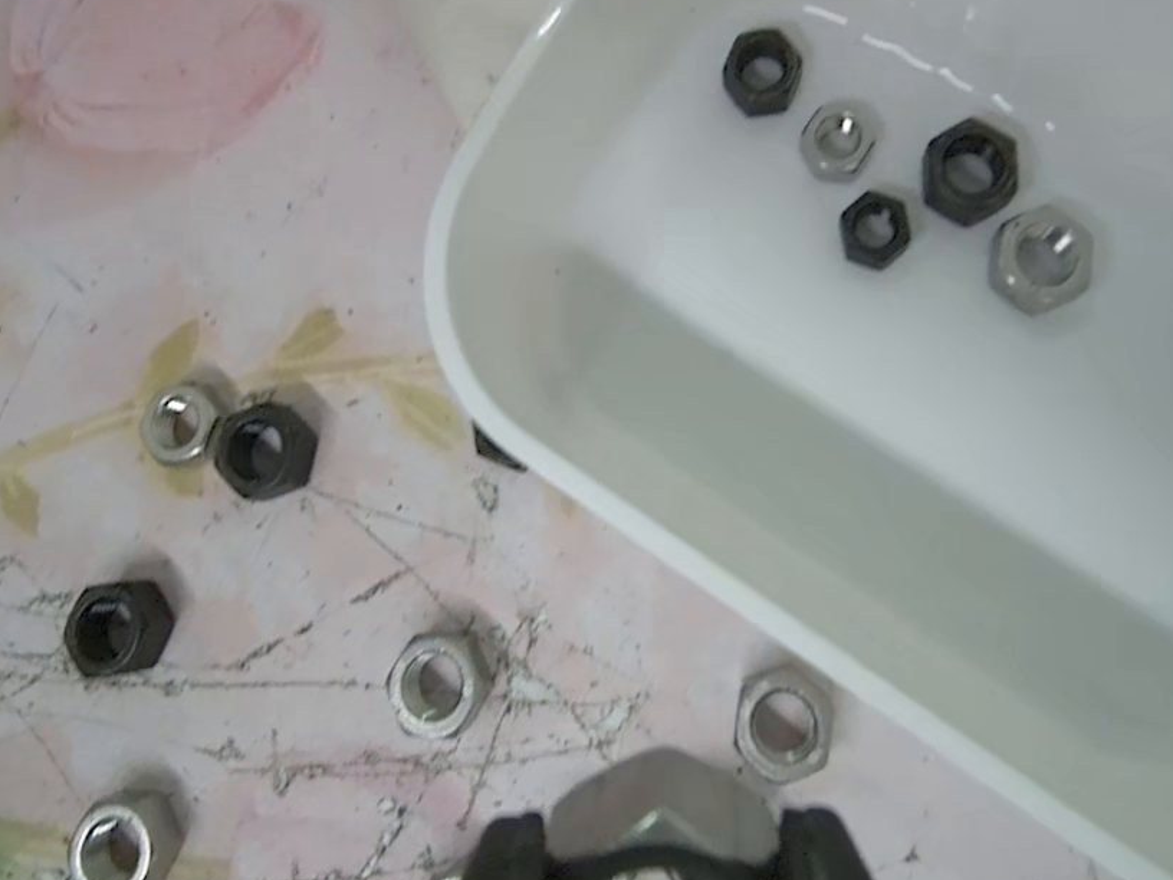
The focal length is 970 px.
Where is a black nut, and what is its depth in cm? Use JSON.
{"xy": [975, 151], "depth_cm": 27.4}
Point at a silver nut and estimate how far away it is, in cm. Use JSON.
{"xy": [1042, 248], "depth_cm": 26.9}
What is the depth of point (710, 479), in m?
0.268
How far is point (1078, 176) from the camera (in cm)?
27.5
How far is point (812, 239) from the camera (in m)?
0.280
